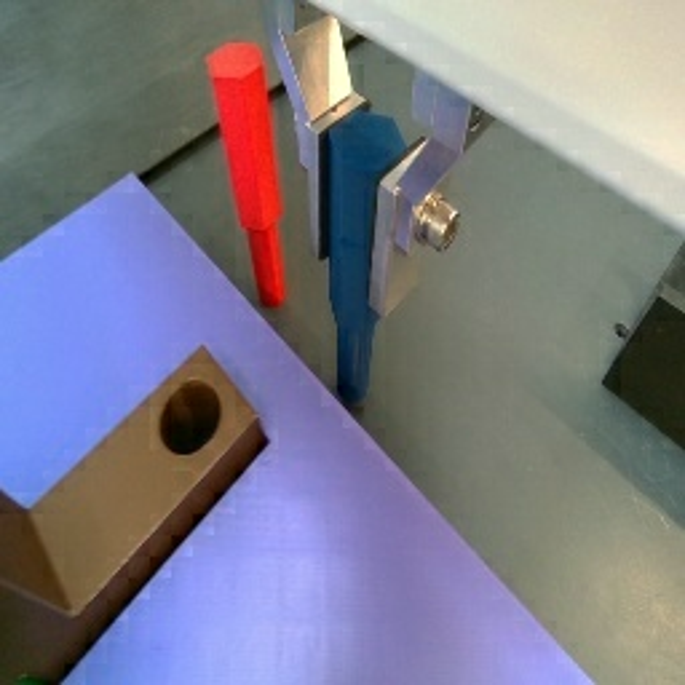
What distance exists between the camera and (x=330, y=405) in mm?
141

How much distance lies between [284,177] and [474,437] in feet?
0.583

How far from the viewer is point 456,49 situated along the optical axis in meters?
0.065

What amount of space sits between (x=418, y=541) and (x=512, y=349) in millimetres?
123

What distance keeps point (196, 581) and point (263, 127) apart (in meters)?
0.127

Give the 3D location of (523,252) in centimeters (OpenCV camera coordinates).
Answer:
(11.1, -4.1, 24.6)

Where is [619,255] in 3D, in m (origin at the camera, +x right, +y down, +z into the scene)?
(0.167, -0.040, 0.243)

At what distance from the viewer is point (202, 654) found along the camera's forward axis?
10.8 cm

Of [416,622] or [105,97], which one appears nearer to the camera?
[416,622]

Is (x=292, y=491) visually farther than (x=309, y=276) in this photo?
No

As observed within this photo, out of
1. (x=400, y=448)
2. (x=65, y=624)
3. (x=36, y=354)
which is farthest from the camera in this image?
(x=400, y=448)

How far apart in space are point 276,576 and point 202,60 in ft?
0.920

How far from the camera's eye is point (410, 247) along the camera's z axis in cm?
11.9

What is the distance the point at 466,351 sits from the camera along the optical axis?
0.215 m

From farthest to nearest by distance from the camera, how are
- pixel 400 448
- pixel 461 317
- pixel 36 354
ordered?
pixel 461 317 → pixel 400 448 → pixel 36 354

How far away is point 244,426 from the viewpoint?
0.127 meters

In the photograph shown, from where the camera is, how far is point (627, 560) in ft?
0.545

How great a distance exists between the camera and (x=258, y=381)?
14.6cm

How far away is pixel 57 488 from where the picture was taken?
11.9 cm

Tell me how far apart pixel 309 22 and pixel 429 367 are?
13.2cm

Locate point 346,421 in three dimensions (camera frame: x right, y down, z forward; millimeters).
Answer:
(4, 19, 138)

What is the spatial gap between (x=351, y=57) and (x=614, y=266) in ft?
0.787

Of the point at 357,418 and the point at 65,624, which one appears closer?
the point at 65,624
